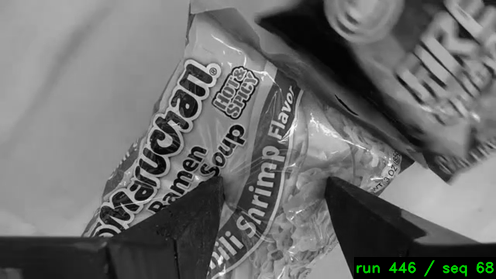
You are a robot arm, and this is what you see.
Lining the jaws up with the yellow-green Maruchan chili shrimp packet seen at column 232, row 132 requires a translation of 17 mm left and 26 mm up.
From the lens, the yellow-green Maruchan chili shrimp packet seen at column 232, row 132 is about 95 mm away.
